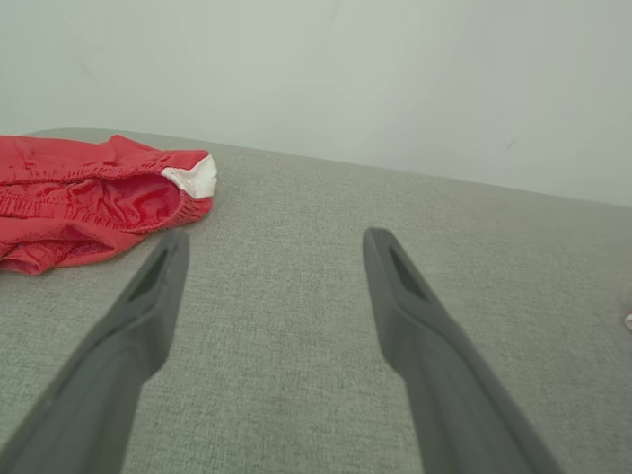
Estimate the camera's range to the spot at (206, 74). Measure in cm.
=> Around 54.4cm.
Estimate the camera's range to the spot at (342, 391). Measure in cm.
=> Around 21.0cm.
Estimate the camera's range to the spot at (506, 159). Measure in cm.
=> Around 61.3cm.
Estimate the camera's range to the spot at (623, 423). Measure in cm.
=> Around 22.4cm.
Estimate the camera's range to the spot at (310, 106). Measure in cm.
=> Around 56.9cm.
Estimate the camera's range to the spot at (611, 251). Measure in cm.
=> Around 36.3cm.
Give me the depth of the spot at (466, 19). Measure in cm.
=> Around 52.3cm.
